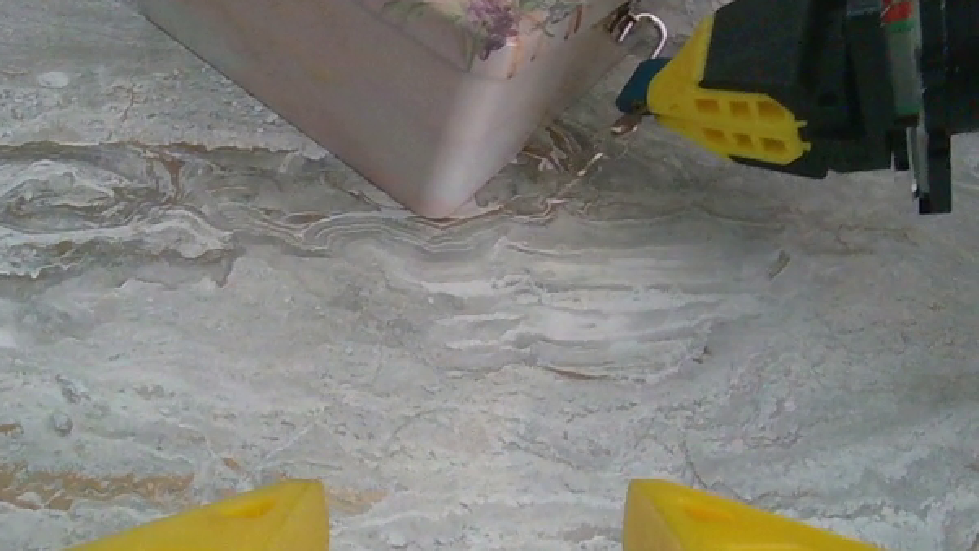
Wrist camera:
Q: Which way is the padlock at (638, 83), left or right of the gripper jaws?
A: Right.
Q: Which way is the box at (363, 31), left or right of the gripper jaws?
A: Left.
Q: What's the depth to the padlock at (638, 83)?
A: 0.273 m.
